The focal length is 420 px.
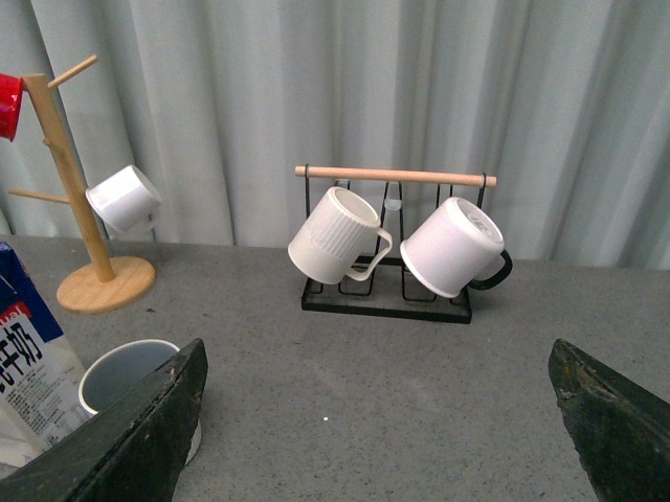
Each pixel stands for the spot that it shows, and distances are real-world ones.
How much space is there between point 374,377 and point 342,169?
25.4 centimetres

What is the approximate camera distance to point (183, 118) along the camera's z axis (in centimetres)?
59.5

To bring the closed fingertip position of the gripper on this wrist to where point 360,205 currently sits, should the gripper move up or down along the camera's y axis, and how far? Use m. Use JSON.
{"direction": "up", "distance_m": 0.084}

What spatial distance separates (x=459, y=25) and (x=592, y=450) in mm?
579

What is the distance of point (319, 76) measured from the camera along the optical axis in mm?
568

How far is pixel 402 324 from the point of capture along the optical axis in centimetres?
53.8

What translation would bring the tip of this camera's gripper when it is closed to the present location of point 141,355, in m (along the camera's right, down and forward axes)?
(-0.184, 0.068, 0.276)

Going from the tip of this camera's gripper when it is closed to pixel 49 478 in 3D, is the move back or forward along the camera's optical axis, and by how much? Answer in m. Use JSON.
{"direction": "back", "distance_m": 0.042}

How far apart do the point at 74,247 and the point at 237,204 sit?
0.29 meters

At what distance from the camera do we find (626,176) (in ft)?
1.98

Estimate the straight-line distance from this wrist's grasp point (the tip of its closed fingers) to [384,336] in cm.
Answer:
42.9

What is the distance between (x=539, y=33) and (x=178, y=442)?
0.64 m

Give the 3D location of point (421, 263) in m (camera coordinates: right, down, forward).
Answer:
(0.098, 0.008, 0.479)

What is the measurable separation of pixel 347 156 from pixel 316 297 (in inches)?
8.95

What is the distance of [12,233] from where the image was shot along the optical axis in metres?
0.76

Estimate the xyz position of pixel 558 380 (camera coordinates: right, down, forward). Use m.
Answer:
(0.051, 0.029, 0.096)

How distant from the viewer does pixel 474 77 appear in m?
0.56

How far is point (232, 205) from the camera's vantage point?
0.69 m

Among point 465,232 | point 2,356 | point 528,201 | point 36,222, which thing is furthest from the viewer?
point 36,222

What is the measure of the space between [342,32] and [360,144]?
0.501ft

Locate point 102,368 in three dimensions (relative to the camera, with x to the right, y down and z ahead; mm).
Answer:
(-200, 96, 353)

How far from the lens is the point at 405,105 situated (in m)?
0.59

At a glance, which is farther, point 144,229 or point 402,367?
point 144,229

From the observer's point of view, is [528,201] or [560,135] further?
[528,201]

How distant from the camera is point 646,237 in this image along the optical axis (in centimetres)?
66.5

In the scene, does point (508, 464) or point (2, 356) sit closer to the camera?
point (2, 356)

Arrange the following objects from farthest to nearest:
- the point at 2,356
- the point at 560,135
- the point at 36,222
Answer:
the point at 36,222 > the point at 560,135 > the point at 2,356
